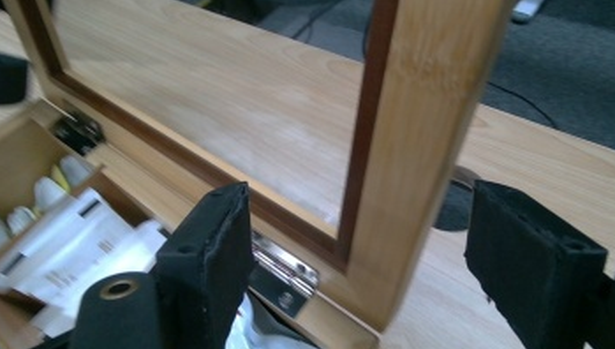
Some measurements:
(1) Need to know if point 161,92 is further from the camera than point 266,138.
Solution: yes
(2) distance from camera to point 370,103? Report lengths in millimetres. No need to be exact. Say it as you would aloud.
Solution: ninety-three millimetres
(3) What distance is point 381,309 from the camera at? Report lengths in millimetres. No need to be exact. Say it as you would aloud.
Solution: one hundred twenty-one millimetres
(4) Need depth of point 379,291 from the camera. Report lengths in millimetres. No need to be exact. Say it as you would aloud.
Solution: one hundred eighteen millimetres
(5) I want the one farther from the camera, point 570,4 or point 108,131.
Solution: point 570,4
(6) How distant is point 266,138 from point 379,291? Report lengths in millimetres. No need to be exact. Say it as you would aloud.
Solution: one hundred eighty-six millimetres
